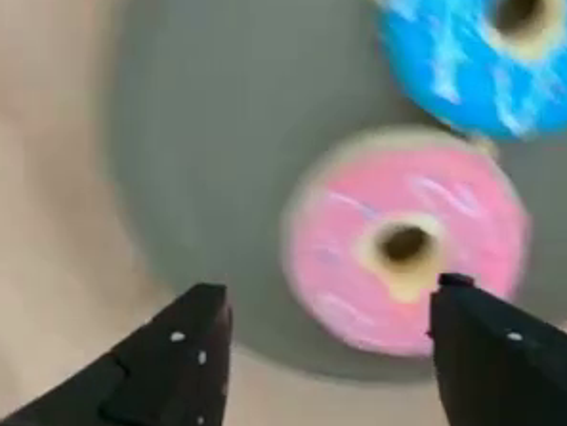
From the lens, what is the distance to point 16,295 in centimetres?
24.9

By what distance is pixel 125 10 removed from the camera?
0.21m

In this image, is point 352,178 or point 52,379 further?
point 52,379

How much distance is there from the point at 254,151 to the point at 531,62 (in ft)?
0.32

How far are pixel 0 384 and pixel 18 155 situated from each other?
4.05 inches

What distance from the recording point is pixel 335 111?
22.4cm

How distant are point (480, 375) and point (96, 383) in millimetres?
51

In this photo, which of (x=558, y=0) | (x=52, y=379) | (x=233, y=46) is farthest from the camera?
(x=52, y=379)

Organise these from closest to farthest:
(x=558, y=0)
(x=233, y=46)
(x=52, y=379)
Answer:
1. (x=558, y=0)
2. (x=233, y=46)
3. (x=52, y=379)

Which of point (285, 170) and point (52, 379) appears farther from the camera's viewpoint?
point (52, 379)

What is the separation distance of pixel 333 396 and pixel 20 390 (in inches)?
5.28

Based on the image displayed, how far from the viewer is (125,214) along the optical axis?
22.0cm

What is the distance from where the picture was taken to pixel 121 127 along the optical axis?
0.21 meters

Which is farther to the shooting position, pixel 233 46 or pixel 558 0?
pixel 233 46

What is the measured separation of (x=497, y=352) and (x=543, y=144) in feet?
0.53

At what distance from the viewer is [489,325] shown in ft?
0.28

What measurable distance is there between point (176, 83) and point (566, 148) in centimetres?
14.0

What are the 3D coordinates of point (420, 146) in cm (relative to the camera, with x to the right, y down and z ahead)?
(4.5, -2.2, 20.5)

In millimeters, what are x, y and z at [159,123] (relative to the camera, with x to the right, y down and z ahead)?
(-44, -32, 219)

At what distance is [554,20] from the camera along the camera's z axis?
18.8 centimetres

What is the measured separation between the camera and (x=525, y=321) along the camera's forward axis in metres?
0.09

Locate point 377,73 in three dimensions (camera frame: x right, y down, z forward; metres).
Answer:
(0.033, -0.050, 0.221)

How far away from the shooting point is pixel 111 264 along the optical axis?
24.5 centimetres
